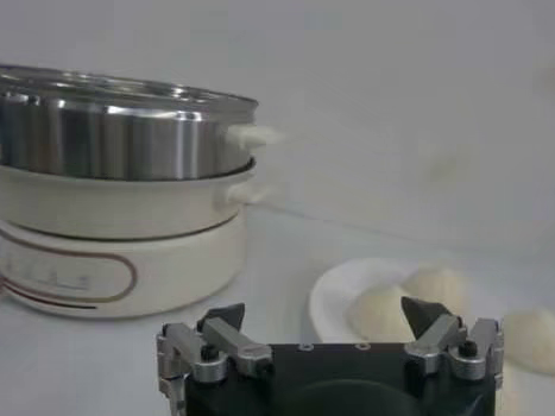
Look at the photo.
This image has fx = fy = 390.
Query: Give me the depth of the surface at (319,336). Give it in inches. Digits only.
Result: 15.4
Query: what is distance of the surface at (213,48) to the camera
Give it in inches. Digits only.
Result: 29.6
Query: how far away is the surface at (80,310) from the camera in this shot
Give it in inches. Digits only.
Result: 15.1
